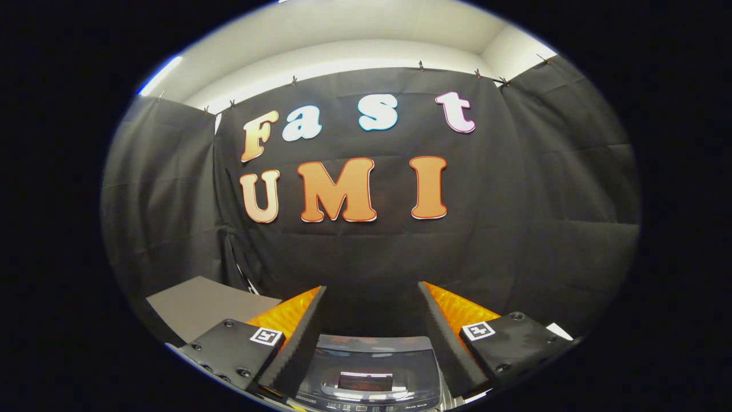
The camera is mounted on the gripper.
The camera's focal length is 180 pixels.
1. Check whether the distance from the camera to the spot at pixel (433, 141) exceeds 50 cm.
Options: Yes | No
Yes
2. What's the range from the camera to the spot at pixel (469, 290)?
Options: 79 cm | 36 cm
79 cm
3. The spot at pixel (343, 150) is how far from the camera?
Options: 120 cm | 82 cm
82 cm
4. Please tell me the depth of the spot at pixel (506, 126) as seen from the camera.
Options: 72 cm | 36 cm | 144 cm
72 cm
